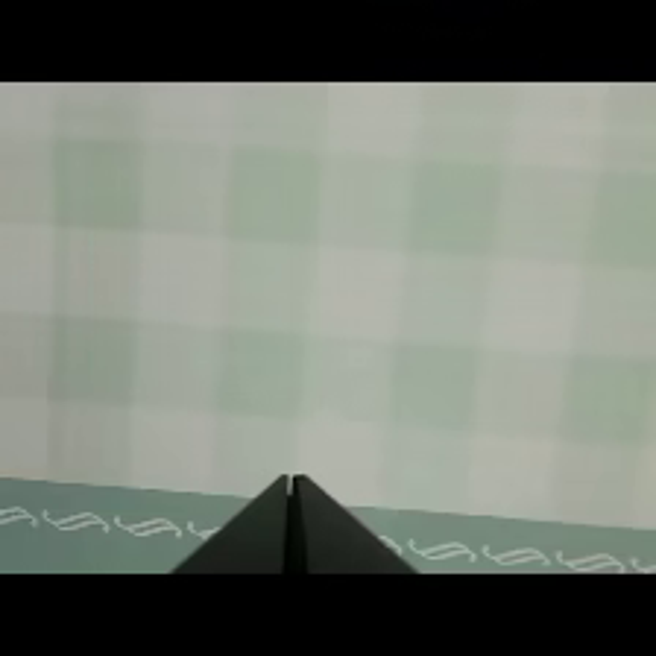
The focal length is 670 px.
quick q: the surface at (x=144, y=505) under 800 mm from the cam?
Yes.

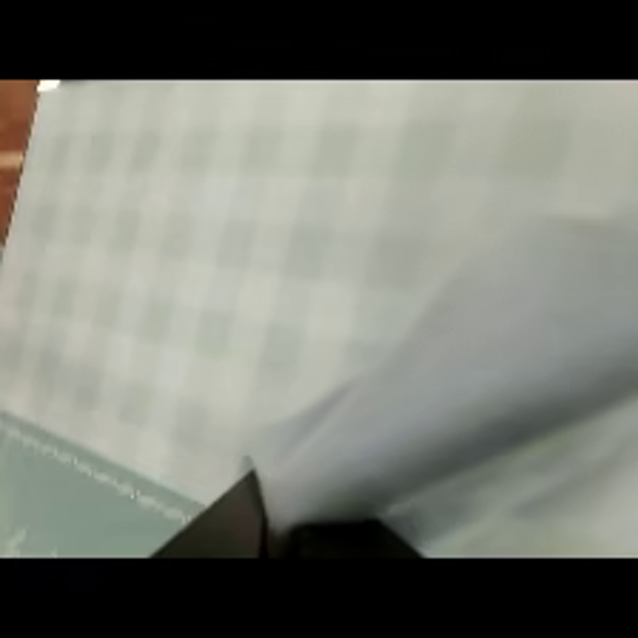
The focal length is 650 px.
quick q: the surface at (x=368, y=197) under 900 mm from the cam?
Yes.

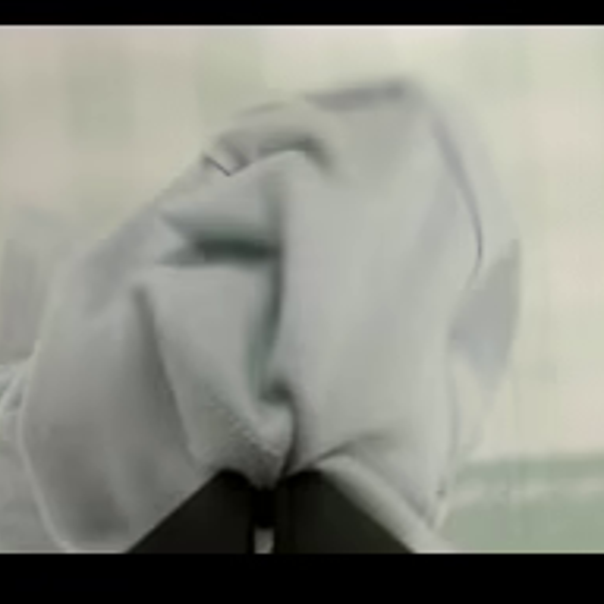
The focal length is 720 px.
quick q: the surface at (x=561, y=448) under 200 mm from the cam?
No.

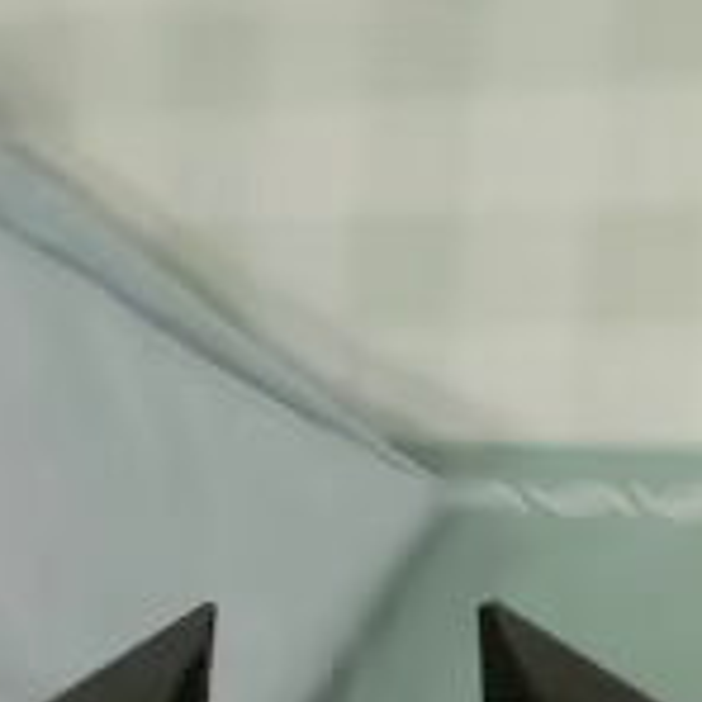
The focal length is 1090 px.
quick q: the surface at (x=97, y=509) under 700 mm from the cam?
Yes.

